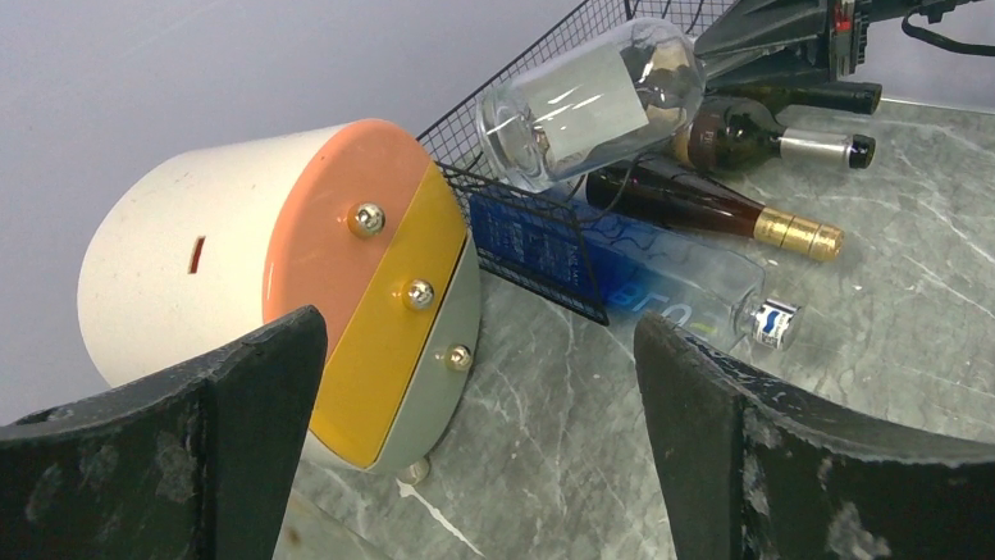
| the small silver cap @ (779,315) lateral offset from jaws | 19.4 centimetres right |
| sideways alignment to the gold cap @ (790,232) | 24.1 centimetres right |
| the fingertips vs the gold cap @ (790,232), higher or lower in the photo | lower |
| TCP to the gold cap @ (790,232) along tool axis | 22.0 centimetres |
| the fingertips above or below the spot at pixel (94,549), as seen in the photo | above |
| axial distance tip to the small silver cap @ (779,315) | 12.5 centimetres |
